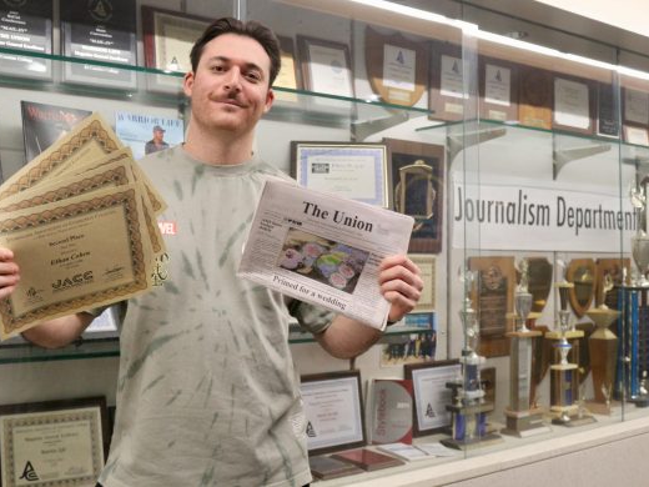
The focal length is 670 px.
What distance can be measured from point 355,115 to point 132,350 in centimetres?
112

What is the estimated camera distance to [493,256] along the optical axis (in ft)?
7.88

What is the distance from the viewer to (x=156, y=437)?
1.18m

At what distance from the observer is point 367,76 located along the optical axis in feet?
7.00

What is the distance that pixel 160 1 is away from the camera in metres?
1.74

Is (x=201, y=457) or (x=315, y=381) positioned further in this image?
(x=315, y=381)

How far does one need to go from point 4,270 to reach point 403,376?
1390 mm

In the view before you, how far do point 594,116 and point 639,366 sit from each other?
1.01 meters

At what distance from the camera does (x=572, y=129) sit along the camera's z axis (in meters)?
2.66

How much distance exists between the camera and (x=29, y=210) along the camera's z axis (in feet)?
3.68

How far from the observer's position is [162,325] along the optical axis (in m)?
1.23

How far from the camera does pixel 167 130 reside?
176 cm

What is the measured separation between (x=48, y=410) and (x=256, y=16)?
118 centimetres

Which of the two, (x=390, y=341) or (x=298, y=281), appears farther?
(x=390, y=341)

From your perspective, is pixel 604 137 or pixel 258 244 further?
pixel 604 137

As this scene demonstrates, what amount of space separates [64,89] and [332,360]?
1.07 metres

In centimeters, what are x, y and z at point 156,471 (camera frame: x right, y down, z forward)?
(-29, 40, 117)

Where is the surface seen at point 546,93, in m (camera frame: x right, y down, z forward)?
(0.87, -0.59, 2.64)

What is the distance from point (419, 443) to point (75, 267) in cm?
133

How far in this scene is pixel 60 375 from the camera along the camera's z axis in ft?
5.25

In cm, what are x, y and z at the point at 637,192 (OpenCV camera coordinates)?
(129, -21, 277)

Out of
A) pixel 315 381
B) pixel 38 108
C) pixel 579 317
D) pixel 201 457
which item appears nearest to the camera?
pixel 201 457

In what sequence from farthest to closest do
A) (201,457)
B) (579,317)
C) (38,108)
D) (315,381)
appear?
(579,317) → (315,381) → (38,108) → (201,457)
